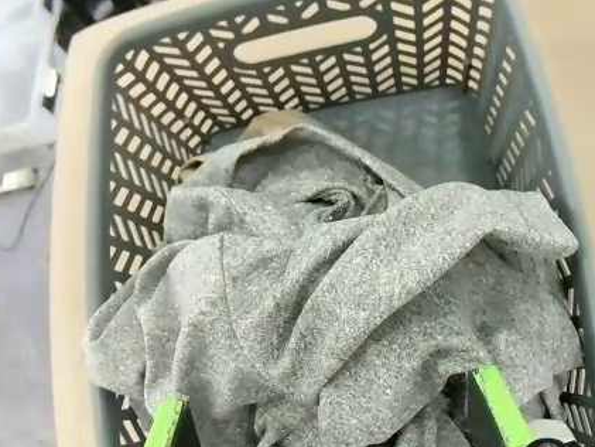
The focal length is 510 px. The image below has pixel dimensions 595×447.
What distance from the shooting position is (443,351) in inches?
5.87

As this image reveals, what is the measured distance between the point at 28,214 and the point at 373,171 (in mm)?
1495

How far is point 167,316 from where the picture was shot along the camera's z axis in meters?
0.187

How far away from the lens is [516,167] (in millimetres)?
259

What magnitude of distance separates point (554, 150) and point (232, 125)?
23.5 centimetres

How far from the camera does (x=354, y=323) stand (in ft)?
0.475

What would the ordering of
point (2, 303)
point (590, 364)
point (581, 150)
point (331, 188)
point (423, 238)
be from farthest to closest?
1. point (2, 303)
2. point (581, 150)
3. point (331, 188)
4. point (590, 364)
5. point (423, 238)

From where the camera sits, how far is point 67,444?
348 millimetres

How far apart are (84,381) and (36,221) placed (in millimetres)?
1267

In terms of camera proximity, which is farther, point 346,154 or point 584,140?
point 584,140

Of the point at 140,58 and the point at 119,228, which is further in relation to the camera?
the point at 140,58

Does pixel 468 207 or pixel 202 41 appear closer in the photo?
pixel 468 207

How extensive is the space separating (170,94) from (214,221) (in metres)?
0.151

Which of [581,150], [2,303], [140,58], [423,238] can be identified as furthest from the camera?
[2,303]

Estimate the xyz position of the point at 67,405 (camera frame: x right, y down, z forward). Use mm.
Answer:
(-178, 142, 354)

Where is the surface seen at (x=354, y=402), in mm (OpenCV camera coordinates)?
(17, 54, 147)

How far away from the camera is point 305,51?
0.294 meters

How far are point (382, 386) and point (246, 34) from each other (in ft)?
0.689

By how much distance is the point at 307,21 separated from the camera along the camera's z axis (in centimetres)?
26.9

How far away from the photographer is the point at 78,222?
1.254 feet

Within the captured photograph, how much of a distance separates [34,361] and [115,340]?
1356mm

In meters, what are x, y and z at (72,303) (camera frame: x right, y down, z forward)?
(-0.174, 0.063, 0.369)

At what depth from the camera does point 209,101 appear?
338mm
